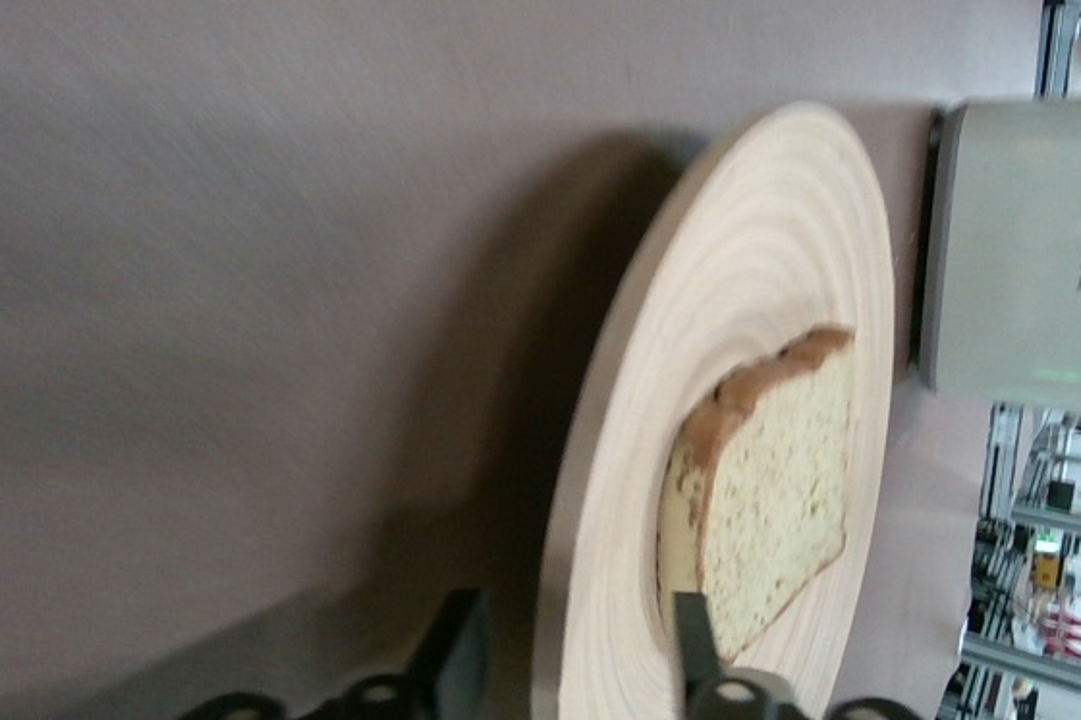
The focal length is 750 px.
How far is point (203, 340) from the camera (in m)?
0.134
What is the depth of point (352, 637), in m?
0.172
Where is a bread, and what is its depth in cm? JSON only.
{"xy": [753, 491], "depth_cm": 26.2}
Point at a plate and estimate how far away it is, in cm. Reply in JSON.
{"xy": [765, 246], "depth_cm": 26.9}
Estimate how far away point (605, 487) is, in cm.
18.0
